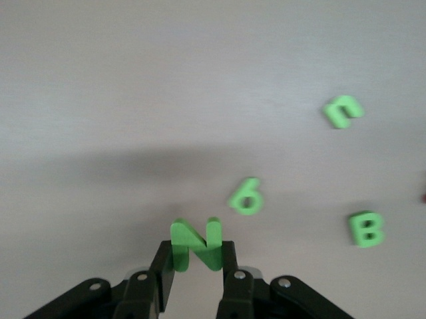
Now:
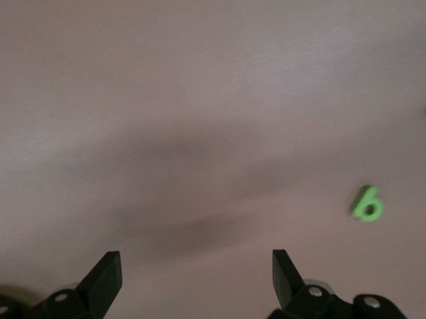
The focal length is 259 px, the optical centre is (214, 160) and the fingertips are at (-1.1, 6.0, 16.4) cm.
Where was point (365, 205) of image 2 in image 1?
[241, 196]
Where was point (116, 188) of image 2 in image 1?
out of view
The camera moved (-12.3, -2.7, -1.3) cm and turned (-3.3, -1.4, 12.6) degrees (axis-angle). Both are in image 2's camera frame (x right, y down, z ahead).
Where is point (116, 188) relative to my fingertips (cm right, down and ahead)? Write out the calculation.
Same point in image 1: out of view, so can't triangulate
Estimated depth ≈ 25.4 cm
Right of the camera = (x - centre x) * depth / focal length = (116 - 214) * 25.4 / 259 = -9.6 cm
Down from the camera = (y - centre y) * depth / focal length = (188 - 160) * 25.4 / 259 = 2.7 cm
From the fingertips = (right, down, depth) - fingertips = (-9.6, 2.7, 25.4) - (-1.1, 6.0, 16.4) = (-8.5, -3.3, 9.0) cm
Between the fingers? no
